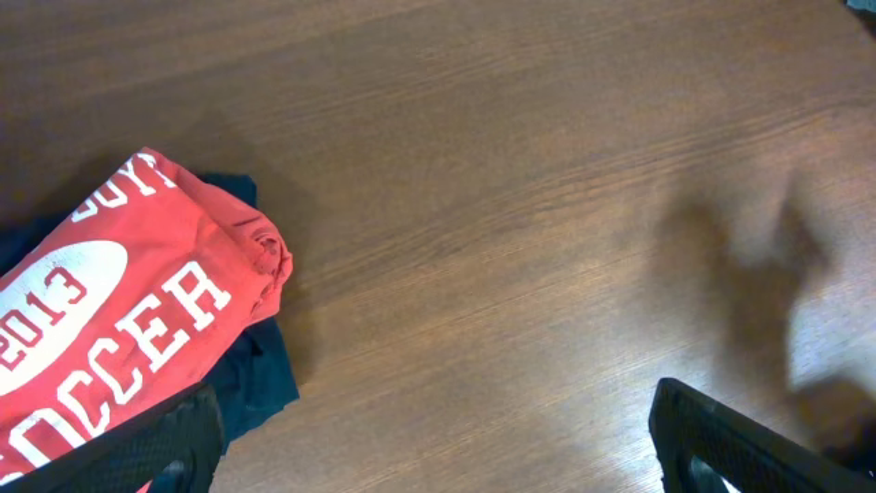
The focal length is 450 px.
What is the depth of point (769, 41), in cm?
52.3
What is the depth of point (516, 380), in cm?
42.2
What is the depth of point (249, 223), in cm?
37.7
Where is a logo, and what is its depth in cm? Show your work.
Pixel: (52, 299)
Opposite edges: (18, 276), (77, 335)
Span in pixels = √((77 - 18)² + (335 - 276)²) = 83 px
Physical span ≈ 6.2 cm
Depth = focal length × physical span / span in pixels = 450 × 6.2 / 83 = 33.6 cm
